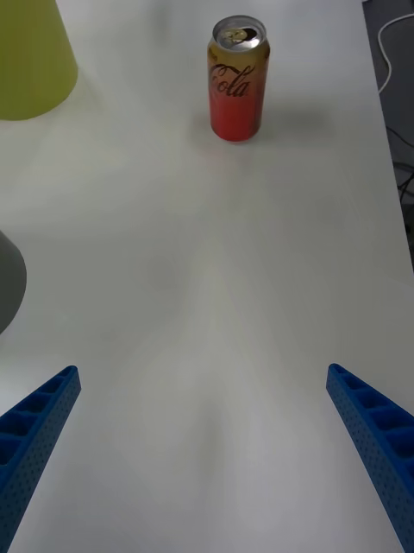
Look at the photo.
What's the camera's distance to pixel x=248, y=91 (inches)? 13.6 inches
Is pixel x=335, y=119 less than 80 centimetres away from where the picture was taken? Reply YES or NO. YES
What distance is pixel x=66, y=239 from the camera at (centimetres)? 39.6 centimetres
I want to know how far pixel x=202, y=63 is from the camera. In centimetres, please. 47.5 centimetres
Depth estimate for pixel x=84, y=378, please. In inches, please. 13.5 inches
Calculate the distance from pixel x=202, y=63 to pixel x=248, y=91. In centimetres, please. 17.9 centimetres
